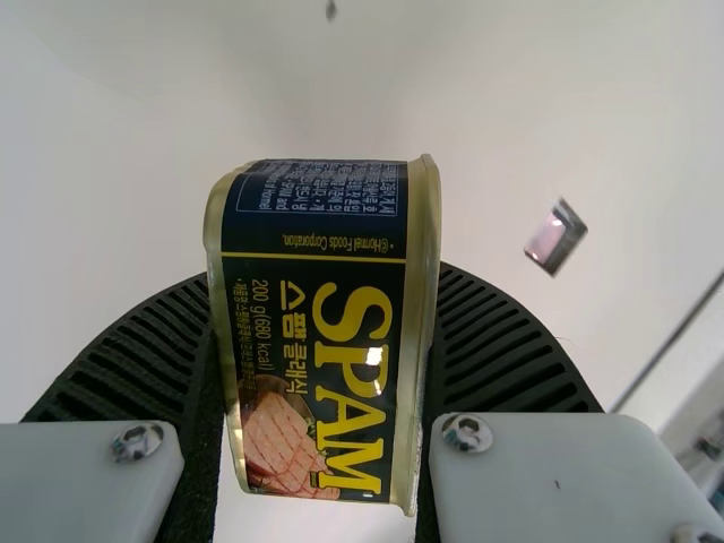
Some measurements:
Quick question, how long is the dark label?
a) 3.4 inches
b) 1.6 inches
a
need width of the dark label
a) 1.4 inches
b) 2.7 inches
a
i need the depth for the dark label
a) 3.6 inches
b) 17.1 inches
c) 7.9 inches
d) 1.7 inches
a
